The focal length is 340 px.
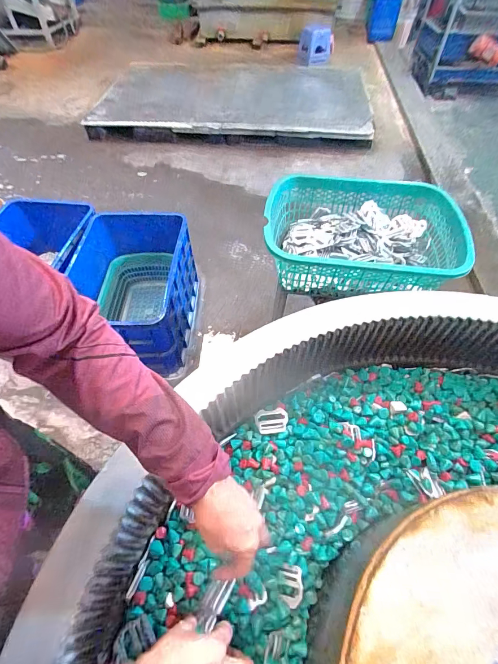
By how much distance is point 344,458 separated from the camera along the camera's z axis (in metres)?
0.56

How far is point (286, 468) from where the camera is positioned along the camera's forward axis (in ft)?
1.79

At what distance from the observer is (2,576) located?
1.122ft

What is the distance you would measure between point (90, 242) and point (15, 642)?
58.81 inches

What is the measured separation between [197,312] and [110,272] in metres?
0.46

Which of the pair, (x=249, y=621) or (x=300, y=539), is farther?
(x=300, y=539)

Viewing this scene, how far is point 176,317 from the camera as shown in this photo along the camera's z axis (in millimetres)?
1373

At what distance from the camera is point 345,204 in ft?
3.03

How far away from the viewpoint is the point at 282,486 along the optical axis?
53.6 cm

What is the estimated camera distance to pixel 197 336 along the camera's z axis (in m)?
1.54

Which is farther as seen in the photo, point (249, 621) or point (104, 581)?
point (249, 621)

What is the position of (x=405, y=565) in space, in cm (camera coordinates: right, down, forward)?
(16.5, 24.6, 35.6)

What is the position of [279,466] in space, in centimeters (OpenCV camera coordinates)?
(5.0, 22.0, 55.3)

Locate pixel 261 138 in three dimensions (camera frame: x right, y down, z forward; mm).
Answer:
(87, -1386, 2420)

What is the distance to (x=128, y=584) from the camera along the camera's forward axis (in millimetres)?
467

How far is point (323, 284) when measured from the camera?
0.80 m

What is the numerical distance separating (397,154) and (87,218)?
81.80 inches

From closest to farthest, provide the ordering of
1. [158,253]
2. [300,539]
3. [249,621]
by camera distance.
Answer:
1. [249,621]
2. [300,539]
3. [158,253]

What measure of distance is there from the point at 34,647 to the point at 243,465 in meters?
0.31

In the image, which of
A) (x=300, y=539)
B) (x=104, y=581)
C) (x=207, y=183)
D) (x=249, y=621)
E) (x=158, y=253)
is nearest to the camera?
(x=104, y=581)

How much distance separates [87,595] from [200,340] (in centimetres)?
117.9

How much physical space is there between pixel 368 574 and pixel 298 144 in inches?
102.92
